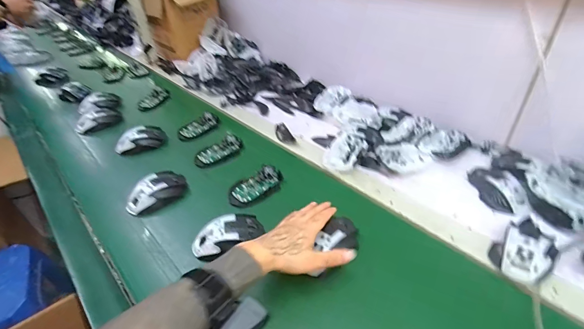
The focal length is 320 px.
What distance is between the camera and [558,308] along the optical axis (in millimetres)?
419

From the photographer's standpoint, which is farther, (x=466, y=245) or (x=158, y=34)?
(x=158, y=34)

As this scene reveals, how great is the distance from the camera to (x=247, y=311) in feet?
1.180

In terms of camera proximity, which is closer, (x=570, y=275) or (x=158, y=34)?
(x=570, y=275)

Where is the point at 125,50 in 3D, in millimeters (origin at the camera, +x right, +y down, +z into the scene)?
(-732, -503, 1424)

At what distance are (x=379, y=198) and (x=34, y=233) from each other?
1251mm

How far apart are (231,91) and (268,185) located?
44.3cm

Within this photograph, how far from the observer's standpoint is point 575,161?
1.846 feet

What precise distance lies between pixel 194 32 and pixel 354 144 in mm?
760

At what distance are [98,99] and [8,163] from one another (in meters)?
0.350

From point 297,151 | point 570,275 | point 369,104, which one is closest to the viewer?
point 570,275

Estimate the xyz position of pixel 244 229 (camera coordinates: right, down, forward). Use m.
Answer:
(-0.078, 0.107, 0.532)

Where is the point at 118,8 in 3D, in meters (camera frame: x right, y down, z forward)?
(-0.885, -0.795, 1.652)

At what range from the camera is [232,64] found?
1069 mm

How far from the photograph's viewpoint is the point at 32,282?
34.53 inches

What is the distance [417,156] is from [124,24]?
154.7 centimetres

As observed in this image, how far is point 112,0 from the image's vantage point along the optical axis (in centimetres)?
168.7

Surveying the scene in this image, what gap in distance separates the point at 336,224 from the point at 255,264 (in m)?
0.171

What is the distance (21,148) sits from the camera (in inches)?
32.94

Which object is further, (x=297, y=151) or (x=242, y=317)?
(x=297, y=151)

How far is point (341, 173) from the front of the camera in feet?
2.157

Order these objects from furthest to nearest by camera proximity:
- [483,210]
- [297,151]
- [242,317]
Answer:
[297,151] → [483,210] → [242,317]

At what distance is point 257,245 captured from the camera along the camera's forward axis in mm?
424
